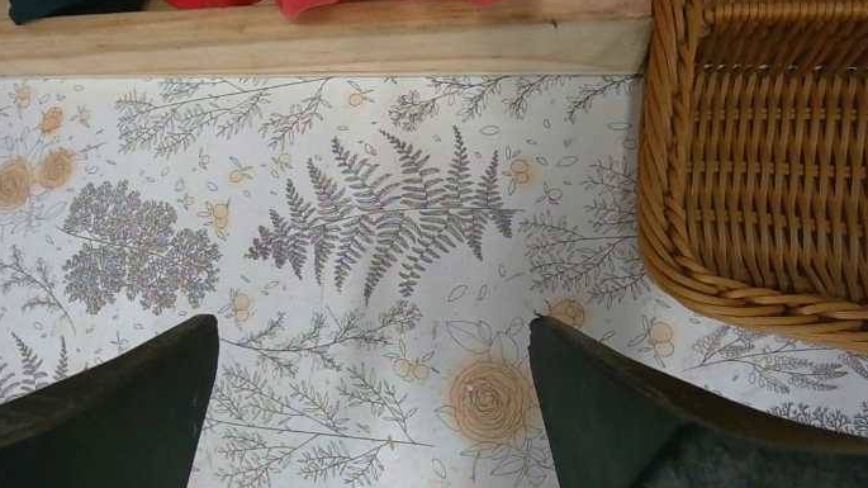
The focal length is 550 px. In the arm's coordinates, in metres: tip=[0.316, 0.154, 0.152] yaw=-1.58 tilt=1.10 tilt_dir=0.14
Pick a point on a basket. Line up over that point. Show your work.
Basket: at (774, 195)
Going straight down, the gripper lands at: (454, 349)
Error right in the image ≈ 0.151 m
Error up in the image ≈ 0.066 m
Image right, in the arm's axes = (cos(yaw), sin(yaw)) = (cos(-1.58), sin(-1.58)) = (-0.009, -1.000)
Image up, in the arm's axes = (-sin(yaw), cos(yaw)) = (1.000, -0.009)
Move = error right * image right + error up * image up = 0.151 * (-0.009, -1.000) + 0.066 * (1.000, -0.009) = (0.065, -0.152) m
Goal = tip + move = (0.316, 0.154) + (0.065, -0.152) = (0.381, 0.002) m
Length of the move = sqrt(0.065^2 + (-0.152)^2) = 0.165 m
Already lined up (within 0.02 m)? 0.165 >= 0.02, so no
